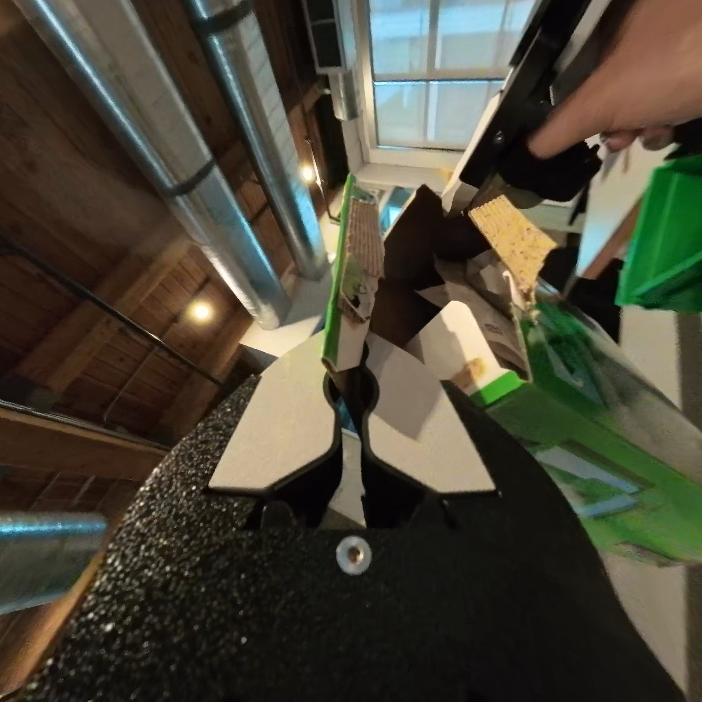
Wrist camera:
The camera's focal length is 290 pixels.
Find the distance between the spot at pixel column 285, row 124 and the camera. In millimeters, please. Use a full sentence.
The distance from the camera to the spot at pixel column 285, row 124 is 2364 millimeters.
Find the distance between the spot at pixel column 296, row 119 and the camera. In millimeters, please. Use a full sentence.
The distance from the camera to the spot at pixel column 296, row 119 is 3063 millimeters.
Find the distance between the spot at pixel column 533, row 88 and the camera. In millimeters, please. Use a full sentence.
The distance from the camera to the spot at pixel column 533, row 88 is 129 millimeters.
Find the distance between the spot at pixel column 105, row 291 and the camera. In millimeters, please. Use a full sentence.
The distance from the camera to the spot at pixel column 105, row 291 is 2099 millimeters.
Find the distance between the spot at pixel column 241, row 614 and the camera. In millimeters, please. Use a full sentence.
The distance from the camera to the spot at pixel column 241, row 614 is 43 millimeters.
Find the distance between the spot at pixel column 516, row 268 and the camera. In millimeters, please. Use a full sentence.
The distance from the camera to the spot at pixel column 516, row 268 is 125 millimeters.
